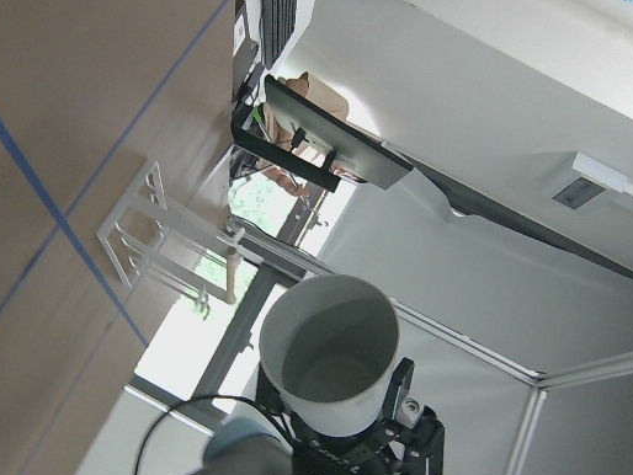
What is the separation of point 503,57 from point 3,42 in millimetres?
2257

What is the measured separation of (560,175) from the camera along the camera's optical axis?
279.3cm

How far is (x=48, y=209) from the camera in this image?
1.940ft

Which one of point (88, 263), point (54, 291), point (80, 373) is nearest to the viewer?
point (54, 291)

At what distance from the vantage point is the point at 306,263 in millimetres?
1494

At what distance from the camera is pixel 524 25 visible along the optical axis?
2.355 metres

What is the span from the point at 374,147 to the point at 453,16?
1539 millimetres

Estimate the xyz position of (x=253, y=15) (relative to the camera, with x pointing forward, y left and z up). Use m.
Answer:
(1.249, 0.138, 0.480)

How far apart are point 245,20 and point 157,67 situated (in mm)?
396

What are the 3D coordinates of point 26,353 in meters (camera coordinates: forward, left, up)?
(0.711, 0.371, -0.149)

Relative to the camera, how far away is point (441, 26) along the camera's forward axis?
2.379 metres

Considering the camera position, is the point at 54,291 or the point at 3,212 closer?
the point at 3,212

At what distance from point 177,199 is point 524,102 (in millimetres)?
1939

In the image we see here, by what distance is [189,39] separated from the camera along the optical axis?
73.0 cm

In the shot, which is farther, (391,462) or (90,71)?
(90,71)

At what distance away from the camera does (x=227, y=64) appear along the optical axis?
3.008 feet

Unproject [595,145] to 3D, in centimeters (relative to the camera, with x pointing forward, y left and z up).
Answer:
(253.8, -119.5, 39.2)

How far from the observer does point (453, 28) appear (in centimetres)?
235.7

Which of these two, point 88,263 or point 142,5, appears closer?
point 142,5

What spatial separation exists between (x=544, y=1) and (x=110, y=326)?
7.151 feet

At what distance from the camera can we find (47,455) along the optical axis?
100.4cm

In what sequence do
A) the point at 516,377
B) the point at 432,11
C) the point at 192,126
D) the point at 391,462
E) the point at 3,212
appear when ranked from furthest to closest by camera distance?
the point at 432,11, the point at 516,377, the point at 192,126, the point at 3,212, the point at 391,462

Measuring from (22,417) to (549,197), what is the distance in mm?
2755
